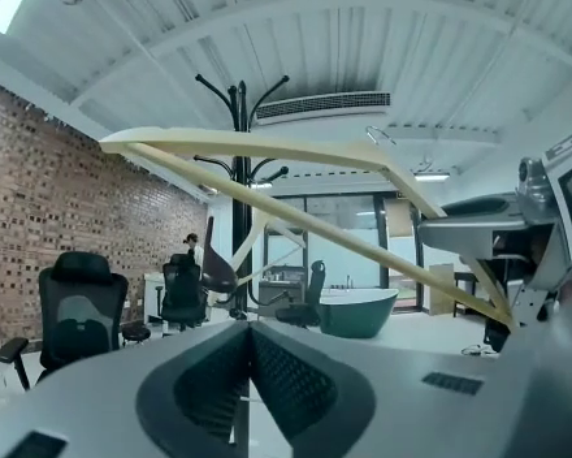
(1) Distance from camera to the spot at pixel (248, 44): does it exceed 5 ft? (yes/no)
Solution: yes
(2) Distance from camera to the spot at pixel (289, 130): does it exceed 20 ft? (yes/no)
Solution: no
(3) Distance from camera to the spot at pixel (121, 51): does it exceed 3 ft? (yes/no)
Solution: yes
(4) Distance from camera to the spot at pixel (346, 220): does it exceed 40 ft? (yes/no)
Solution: no
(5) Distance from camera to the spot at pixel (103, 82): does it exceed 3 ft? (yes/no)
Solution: yes
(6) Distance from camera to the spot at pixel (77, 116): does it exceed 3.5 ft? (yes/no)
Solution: yes
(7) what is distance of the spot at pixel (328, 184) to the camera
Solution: 22.3 ft
